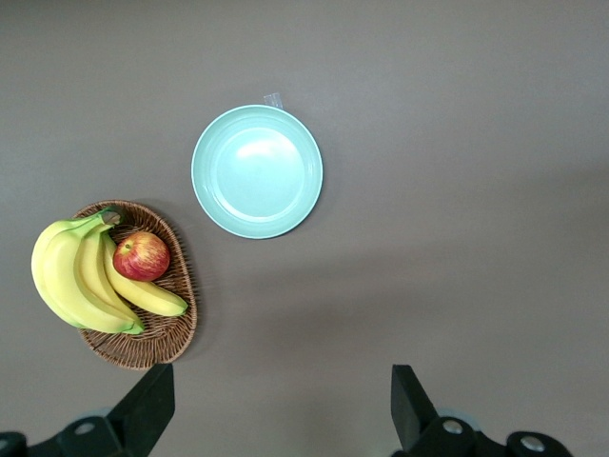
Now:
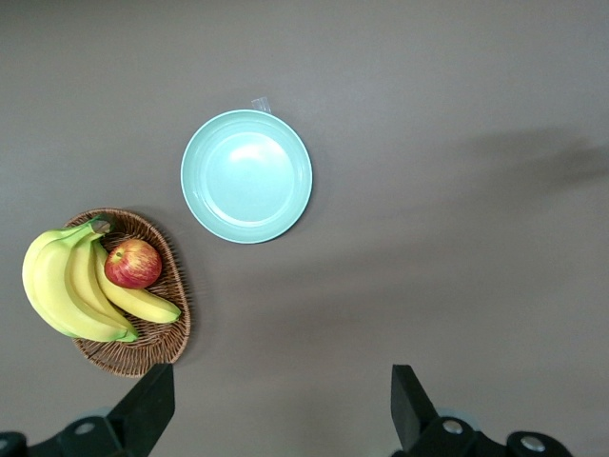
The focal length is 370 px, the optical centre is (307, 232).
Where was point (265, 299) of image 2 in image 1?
[272, 295]
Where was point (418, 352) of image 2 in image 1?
[422, 351]
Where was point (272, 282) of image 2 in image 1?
[279, 278]
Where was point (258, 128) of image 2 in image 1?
[269, 123]
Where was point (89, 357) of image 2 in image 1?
[95, 348]
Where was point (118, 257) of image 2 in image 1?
[127, 249]
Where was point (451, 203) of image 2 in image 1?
[460, 203]
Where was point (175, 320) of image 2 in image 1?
[181, 313]
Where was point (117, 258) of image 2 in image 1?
[126, 250]
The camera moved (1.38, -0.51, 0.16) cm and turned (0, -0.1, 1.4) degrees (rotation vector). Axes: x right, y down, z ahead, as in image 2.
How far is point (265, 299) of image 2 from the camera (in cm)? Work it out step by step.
Match in image 1: (272, 295)
Lens distortion: small
Corrected for the turn = (272, 295) rotated by (0, 0.1, -1.4) degrees = (274, 296)
Parallax in x = 274 - 265 = 9 px, too small to triangulate
Estimated depth ~ 60.2 cm
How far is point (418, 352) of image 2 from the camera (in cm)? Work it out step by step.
Match in image 1: (422, 351)
Lens distortion: small
Corrected for the turn = (422, 351) rotated by (0, 0.1, -1.4) degrees = (426, 348)
Parallax in x = 426 - 418 = 8 px, too small to triangulate
Estimated depth ~ 60.3 cm
